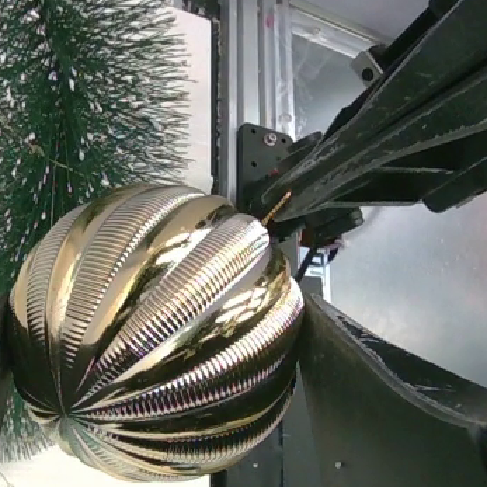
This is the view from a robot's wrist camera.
I'd like to know the width of the ribbed gold ball ornament. (in meters) Digits only.
=> 0.067
